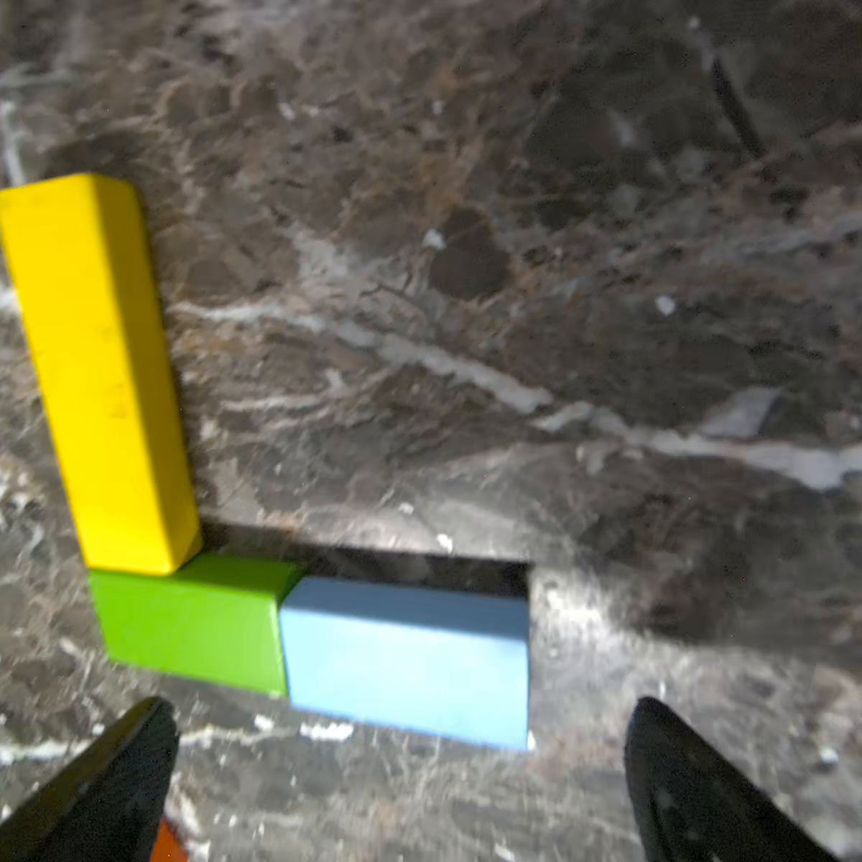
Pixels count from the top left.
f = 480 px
Quick sanity check: is the green block at (189, 623) closer than 9.4cm to the end effector tips?

Yes

whats the distance gripper tips -> the long yellow block at (74, 238)

11.7cm

fingertips to the light blue block at (399, 656) under 3cm?

Yes

